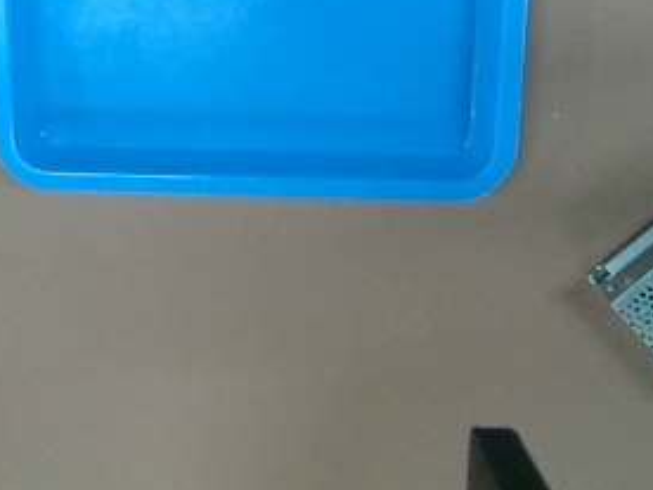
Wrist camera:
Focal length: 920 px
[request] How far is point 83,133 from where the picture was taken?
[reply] It's roughly 59.9 cm from the lens.
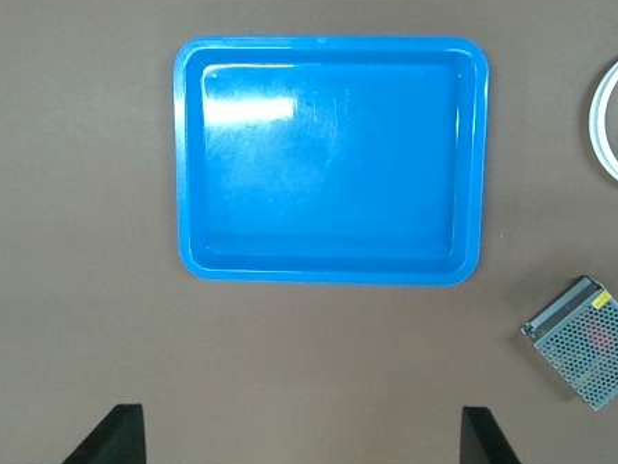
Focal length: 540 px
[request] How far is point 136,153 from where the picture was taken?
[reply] It's roughly 62.8 cm from the lens.
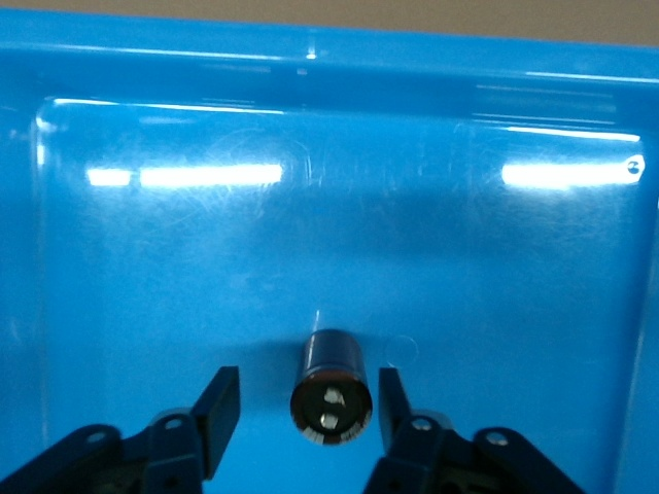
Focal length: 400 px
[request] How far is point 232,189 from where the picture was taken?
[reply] It's roughly 18.0 cm from the lens.
